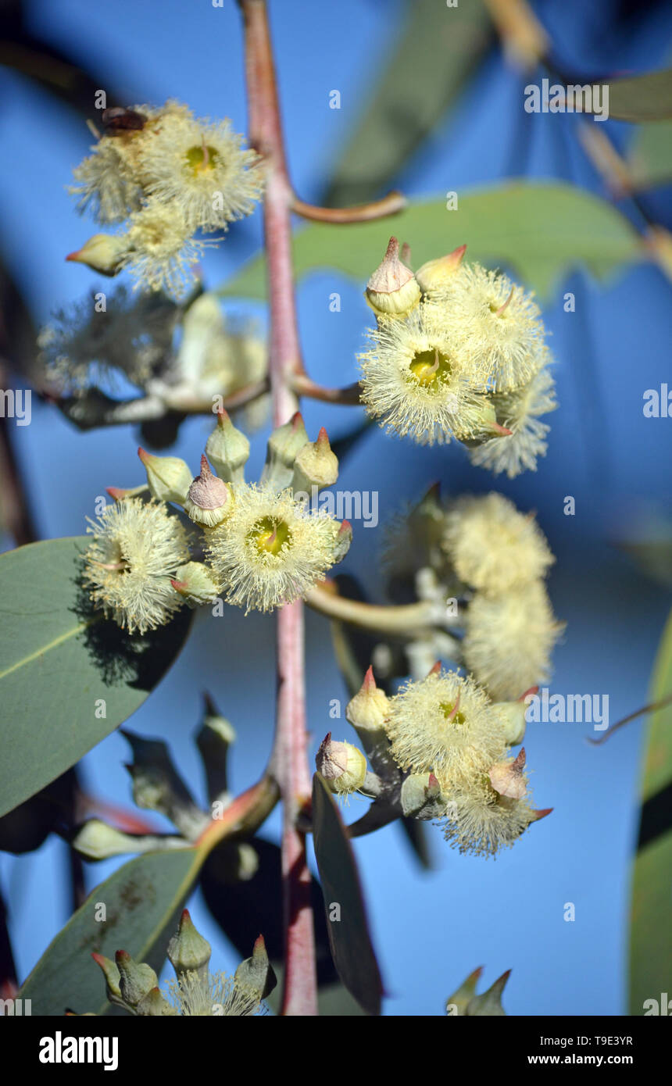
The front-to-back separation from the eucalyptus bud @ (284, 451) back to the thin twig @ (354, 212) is 3.0 centimetres.
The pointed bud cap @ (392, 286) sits 16.6 centimetres from the camera.
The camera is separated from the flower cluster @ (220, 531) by 16.7 centimetres.
